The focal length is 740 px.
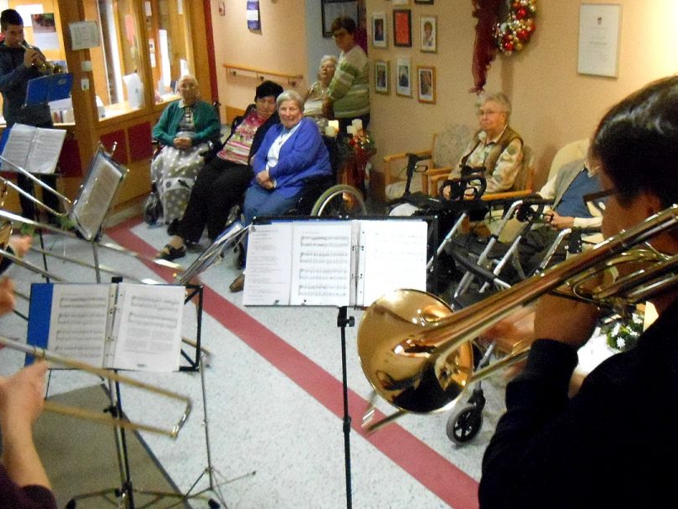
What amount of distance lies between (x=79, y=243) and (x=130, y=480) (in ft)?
11.0

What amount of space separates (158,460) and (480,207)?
2124 mm

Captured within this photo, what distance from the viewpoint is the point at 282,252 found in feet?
7.64

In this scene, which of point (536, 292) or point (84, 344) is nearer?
point (536, 292)

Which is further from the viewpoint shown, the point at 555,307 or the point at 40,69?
the point at 40,69

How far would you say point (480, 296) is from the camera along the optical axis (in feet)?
10.7

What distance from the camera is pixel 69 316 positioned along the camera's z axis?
2.14 meters

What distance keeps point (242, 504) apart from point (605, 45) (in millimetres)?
3181

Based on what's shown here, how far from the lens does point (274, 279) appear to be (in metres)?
2.33

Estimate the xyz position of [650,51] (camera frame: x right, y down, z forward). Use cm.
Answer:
(165, -108, 401)

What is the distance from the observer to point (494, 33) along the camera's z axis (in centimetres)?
488

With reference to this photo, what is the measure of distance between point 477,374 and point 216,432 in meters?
1.92

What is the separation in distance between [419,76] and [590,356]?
139 inches

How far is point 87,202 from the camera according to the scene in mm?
3182

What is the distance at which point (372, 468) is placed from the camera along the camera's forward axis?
2.87m

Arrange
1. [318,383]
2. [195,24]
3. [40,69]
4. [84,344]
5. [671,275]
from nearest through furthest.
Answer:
1. [671,275]
2. [84,344]
3. [318,383]
4. [40,69]
5. [195,24]

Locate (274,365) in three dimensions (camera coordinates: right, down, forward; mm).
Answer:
(-327, 557, 3701)

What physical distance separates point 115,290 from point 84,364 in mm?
401

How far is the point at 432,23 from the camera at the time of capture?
545 cm

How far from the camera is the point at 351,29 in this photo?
6.11 meters

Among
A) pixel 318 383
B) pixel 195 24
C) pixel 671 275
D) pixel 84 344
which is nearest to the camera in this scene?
pixel 671 275

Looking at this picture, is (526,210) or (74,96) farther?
(74,96)

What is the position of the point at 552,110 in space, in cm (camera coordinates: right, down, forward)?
(133, -90, 469)
